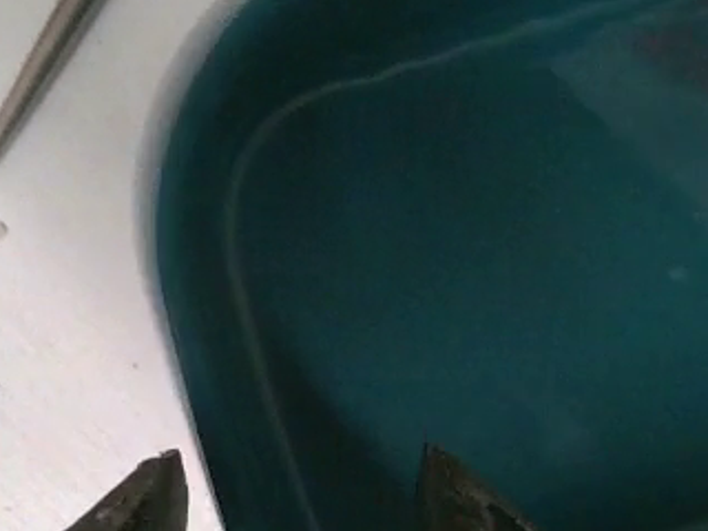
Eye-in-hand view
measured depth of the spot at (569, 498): 0.223 m.
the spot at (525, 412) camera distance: 0.222 m.
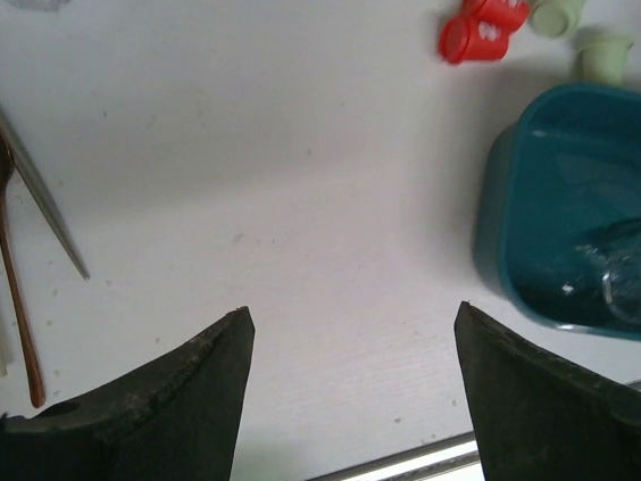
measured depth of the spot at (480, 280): 0.351 m.
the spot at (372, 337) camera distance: 0.344 m.
